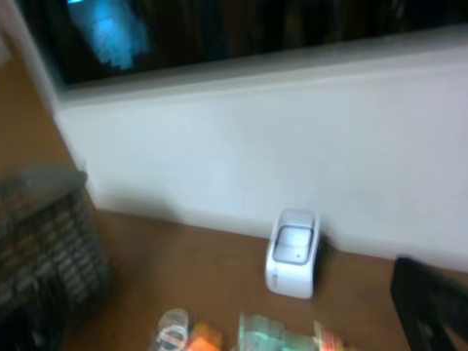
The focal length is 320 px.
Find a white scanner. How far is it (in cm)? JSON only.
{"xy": [294, 240], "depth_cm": 60.8}
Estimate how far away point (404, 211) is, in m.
0.552
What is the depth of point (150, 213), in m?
0.976
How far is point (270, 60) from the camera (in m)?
0.630
